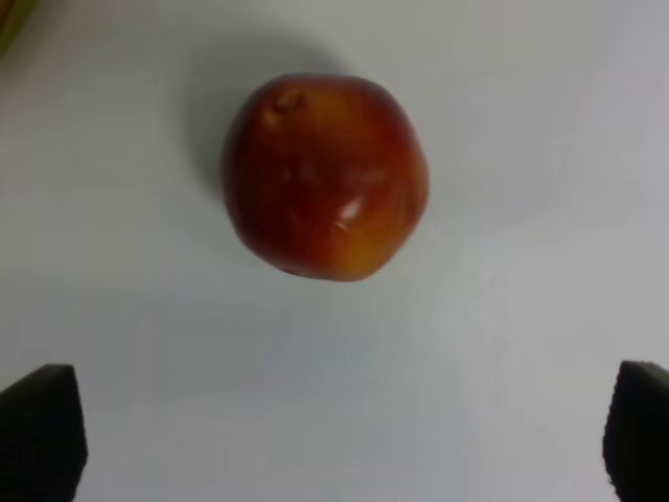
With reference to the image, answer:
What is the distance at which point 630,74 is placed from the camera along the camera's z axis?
0.896 ft

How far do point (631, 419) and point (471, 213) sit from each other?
0.170 metres

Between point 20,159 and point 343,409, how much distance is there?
17.1cm

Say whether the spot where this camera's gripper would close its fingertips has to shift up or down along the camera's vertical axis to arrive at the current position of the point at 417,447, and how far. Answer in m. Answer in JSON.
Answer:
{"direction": "down", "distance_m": 0.058}

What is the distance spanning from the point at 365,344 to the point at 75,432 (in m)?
0.177

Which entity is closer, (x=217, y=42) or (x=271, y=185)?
(x=271, y=185)

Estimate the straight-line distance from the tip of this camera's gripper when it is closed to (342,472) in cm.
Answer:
18.6

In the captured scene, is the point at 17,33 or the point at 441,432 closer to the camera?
the point at 17,33

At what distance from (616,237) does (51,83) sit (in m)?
0.247

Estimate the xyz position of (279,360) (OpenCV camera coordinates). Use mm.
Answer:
(-23, 47, 279)

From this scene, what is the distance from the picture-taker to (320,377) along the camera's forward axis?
0.282 metres

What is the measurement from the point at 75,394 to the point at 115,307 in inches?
6.29

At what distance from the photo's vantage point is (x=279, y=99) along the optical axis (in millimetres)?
201

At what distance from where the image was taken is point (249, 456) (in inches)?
11.25

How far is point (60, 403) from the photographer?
0.355 ft

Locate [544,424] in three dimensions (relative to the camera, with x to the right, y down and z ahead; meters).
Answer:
(0.099, 0.079, 0.298)

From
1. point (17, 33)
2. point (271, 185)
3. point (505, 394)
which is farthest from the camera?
point (505, 394)

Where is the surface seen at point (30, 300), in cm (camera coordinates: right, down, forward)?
(-12.4, 1.9, 26.3)

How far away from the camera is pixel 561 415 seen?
0.298 meters

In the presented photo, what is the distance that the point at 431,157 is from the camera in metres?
0.270

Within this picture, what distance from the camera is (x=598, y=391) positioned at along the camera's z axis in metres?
0.298

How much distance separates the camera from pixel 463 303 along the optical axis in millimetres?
283

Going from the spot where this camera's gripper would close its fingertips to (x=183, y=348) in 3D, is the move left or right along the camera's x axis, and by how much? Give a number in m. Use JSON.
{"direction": "left", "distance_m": 0.069}

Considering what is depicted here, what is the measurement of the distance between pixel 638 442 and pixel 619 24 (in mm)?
215

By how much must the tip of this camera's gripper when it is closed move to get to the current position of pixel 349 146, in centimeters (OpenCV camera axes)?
(0.1, -6.4, 7.6)

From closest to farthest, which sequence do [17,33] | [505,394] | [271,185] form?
[271,185], [17,33], [505,394]

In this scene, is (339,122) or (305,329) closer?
(339,122)
